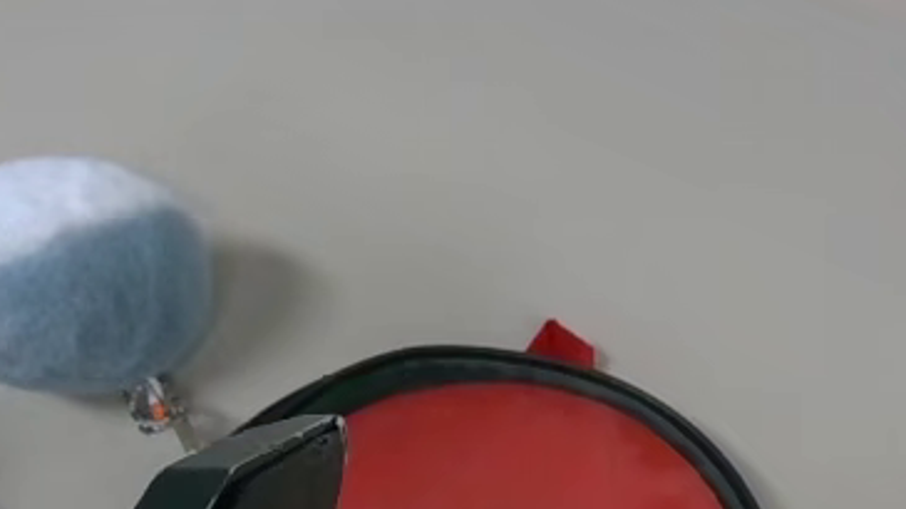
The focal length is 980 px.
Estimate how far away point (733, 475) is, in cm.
28.5
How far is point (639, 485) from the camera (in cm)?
28.6
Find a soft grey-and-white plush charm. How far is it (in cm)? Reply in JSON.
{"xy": [55, 274], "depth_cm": 26.2}
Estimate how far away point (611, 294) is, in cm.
33.8
